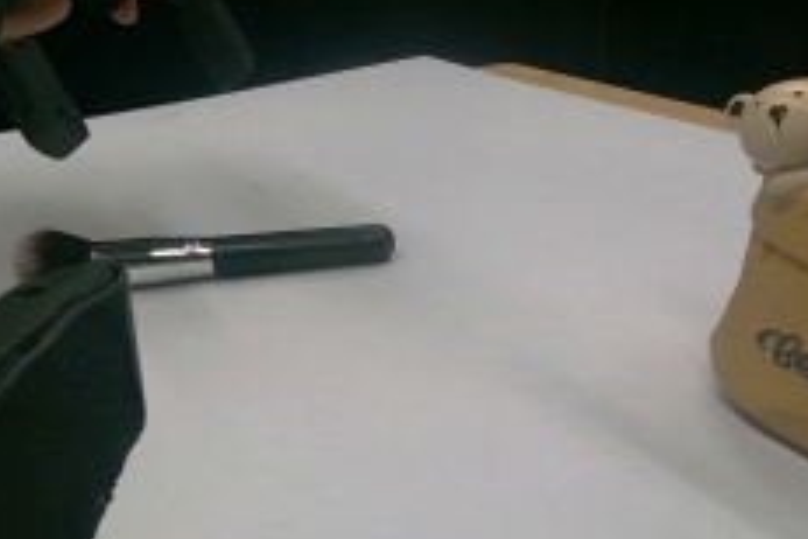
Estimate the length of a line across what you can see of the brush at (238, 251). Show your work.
Actual size ~ 15.8 cm
Endpoints: (15, 254), (389, 250)
Size in the image = sqrt((389 - 15)**2 + (254 - 250)**2) = 374 px
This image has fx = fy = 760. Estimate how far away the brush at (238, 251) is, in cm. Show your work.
Depth = focal length * actual size / size in the image = 760 * 15.8 / 374 = 32.1 cm
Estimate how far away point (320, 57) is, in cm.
129.6
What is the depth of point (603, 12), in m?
1.588
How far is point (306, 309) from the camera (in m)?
0.306
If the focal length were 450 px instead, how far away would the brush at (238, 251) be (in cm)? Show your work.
Depth = focal length * actual size / size in the image = 450 * 15.8 / 374 = 19.0 cm
